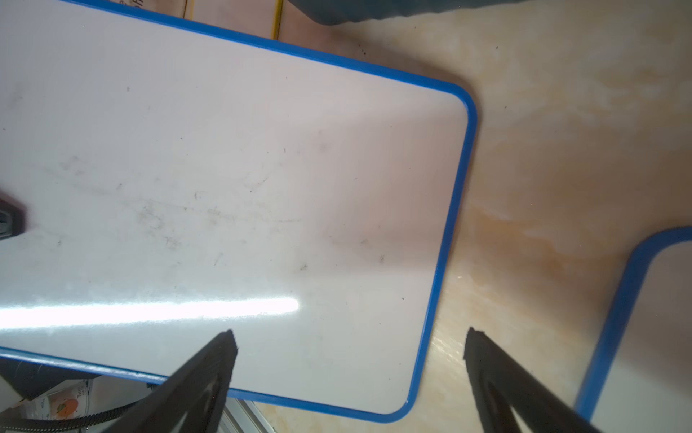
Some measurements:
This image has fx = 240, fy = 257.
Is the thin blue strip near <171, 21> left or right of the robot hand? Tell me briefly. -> Left, I think.
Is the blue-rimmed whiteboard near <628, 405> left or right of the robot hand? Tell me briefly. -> Right, I think.
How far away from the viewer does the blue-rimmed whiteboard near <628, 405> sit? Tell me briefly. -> I'd say 0.113 meters.
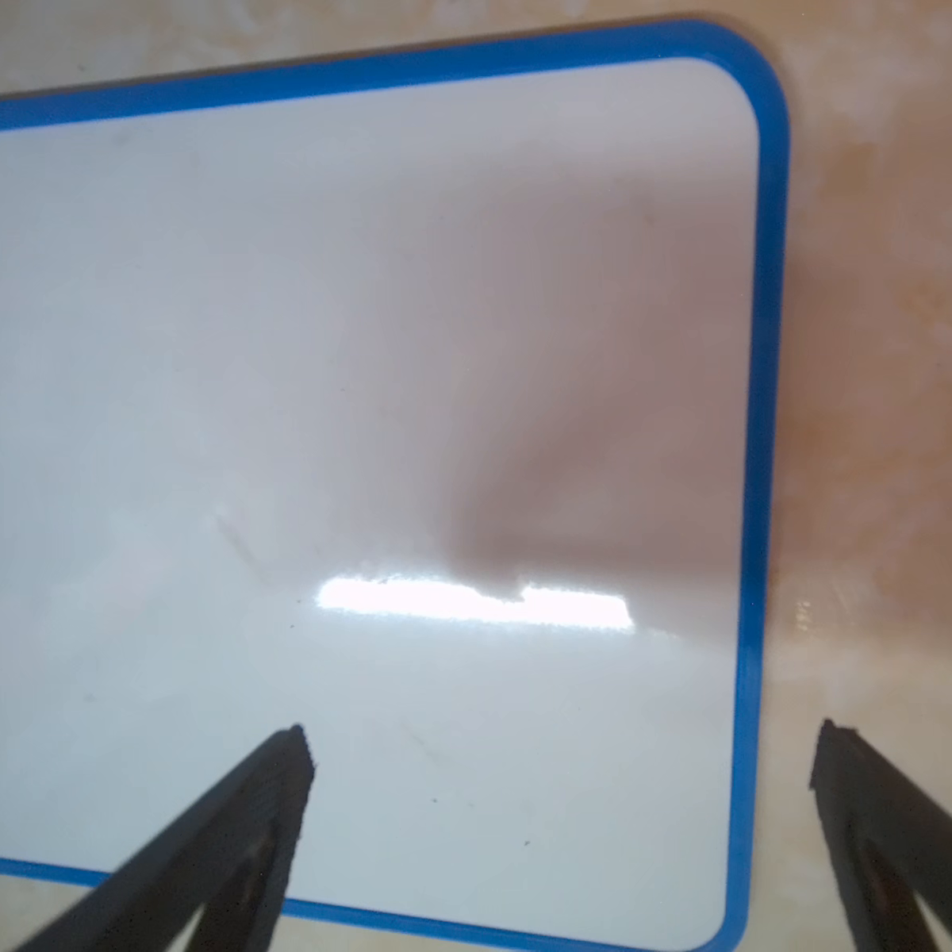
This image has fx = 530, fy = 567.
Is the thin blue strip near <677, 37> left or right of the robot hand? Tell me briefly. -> Right, I think.
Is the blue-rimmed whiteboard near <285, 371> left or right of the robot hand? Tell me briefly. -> Left, I think.
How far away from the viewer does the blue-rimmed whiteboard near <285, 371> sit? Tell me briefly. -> I'd say 0.133 meters.
